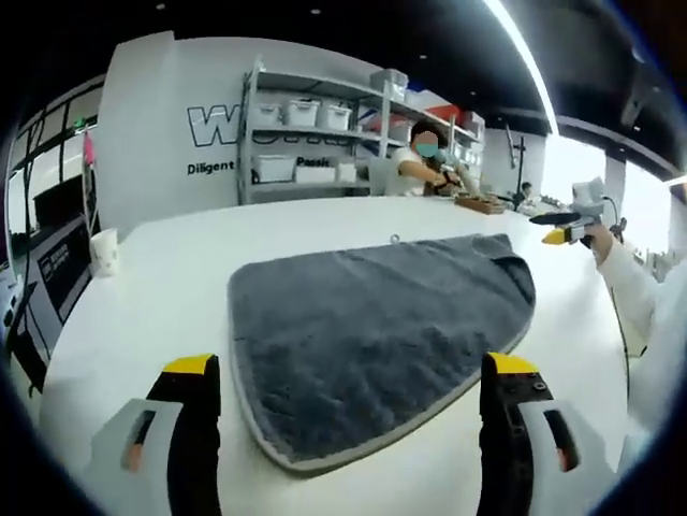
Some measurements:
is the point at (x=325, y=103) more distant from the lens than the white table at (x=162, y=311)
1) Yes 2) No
1
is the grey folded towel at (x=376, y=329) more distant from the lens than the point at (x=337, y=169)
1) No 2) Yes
1
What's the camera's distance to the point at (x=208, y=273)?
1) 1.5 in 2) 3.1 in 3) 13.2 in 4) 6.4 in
3
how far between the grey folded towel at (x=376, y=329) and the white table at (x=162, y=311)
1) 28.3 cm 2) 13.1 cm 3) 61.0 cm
1
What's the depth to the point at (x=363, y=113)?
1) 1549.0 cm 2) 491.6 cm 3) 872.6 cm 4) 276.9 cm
4
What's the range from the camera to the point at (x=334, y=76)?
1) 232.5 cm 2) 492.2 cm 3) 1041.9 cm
1
